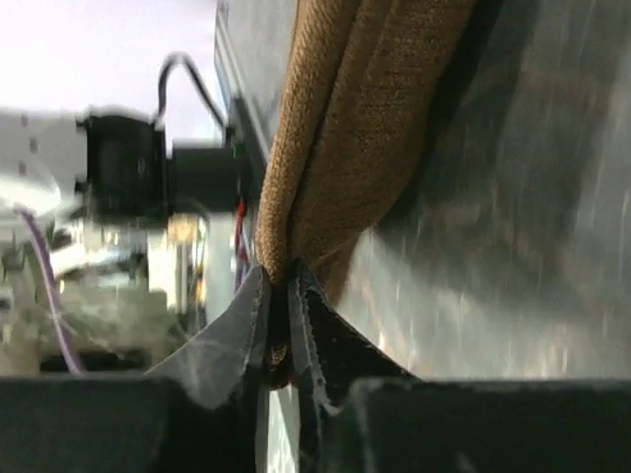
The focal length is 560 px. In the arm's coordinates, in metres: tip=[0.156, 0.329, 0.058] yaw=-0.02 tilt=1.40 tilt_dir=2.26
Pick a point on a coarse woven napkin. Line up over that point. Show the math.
Coarse woven napkin: pixel (375, 58)
Spot straight below the gripper: (456, 268)
Offset right in the image ~ 0.022 m, ignoring height (the point only appears left of the landing spot because of the viewpoint)
Offset up in the image ~ 0.054 m
Image right, in the arm's axes = (cos(yaw), sin(yaw)) = (cos(-0.02), sin(-0.02)) = (1.000, -0.020)
Image up, in the arm's axes = (-sin(yaw), cos(yaw)) = (0.020, 1.000)
Move = offset right * image right + offset up * image up = 0.022 * (1.000, -0.020) + 0.054 * (0.020, 1.000) = (0.023, 0.054) m
Goal = tip + move = (0.156, 0.329) + (0.023, 0.054) = (0.179, 0.383) m
Length of the move = sqrt(0.023**2 + 0.054**2) = 0.059 m
Lined up to begin with (within 0.02 m)? 0.059 >= 0.02, so no
